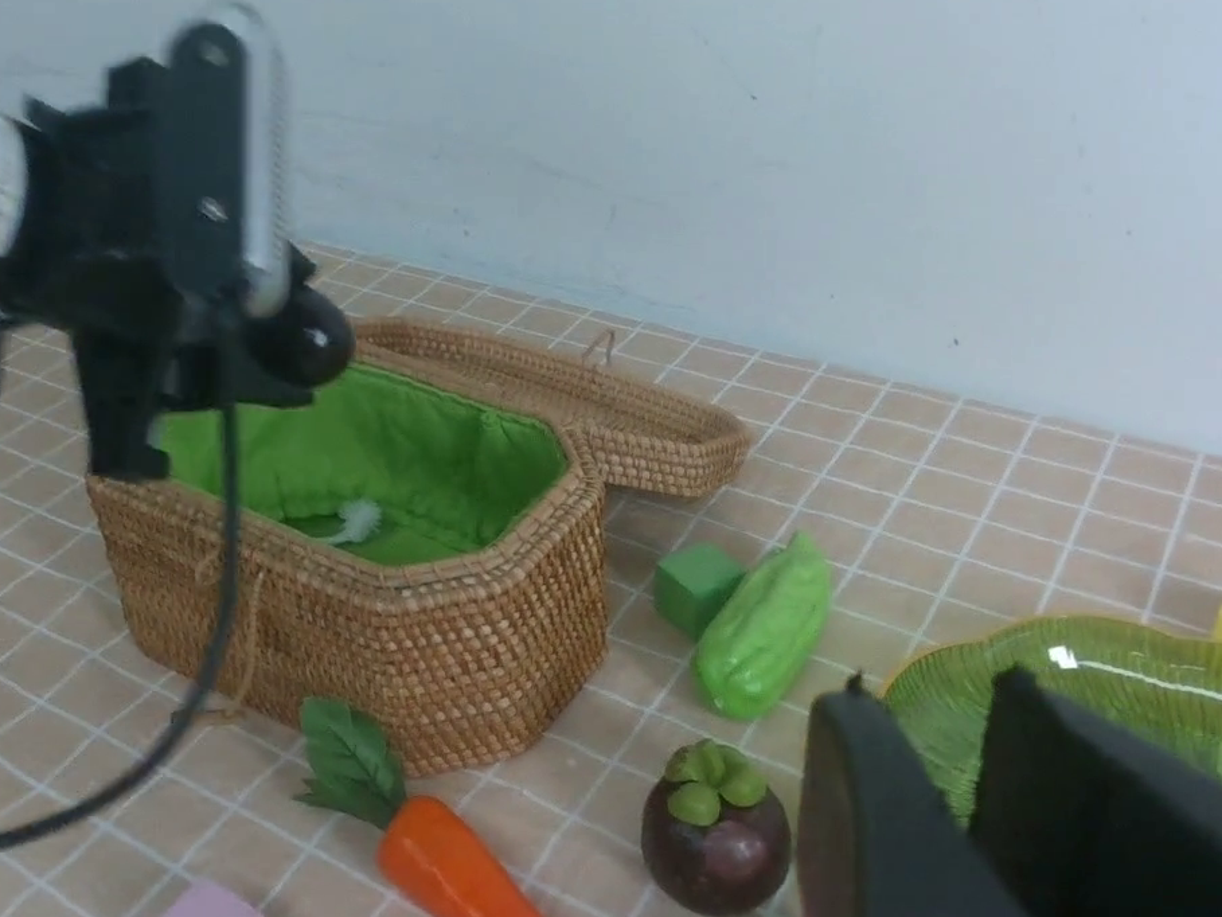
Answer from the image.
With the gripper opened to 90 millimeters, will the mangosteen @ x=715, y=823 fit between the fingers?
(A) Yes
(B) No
(A)
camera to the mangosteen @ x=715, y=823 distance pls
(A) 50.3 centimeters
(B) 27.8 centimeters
(A)
